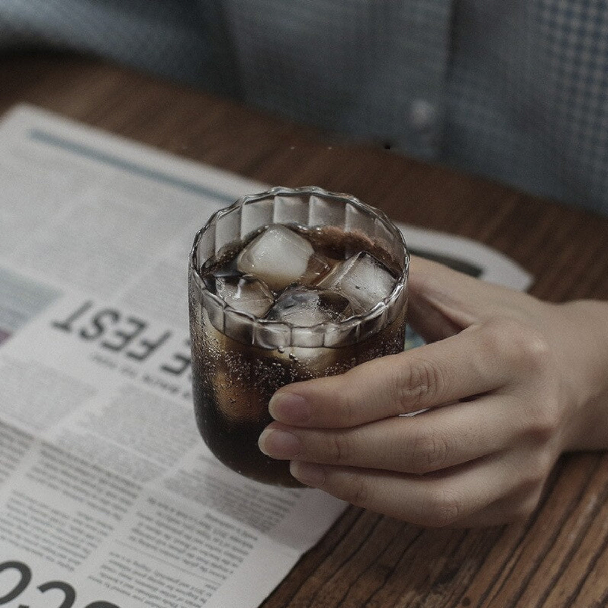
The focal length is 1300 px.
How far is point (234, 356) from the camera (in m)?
0.445
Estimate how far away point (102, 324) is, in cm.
59.1
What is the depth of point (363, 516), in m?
0.506
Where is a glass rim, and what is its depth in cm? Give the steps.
Position in the image: (300, 191)
Edges: (192, 244), (408, 270)
Apparent size = √((408 − 192)² + (270 − 244)²) = 218 px
True size ≈ 7.7 cm
Distance = focal length × true size ÷ apparent size = 1300 × 7.7 ÷ 218 = 45.9 cm
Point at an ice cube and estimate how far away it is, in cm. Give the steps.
Position in the image: (280, 258)
Edges: (239, 254), (328, 265)
Apparent size = √((328 − 239)² + (265 − 254)²) = 90 px
True size ≈ 3.3 cm
Distance = focal length × true size ÷ apparent size = 1300 × 3.3 ÷ 90 = 47.7 cm
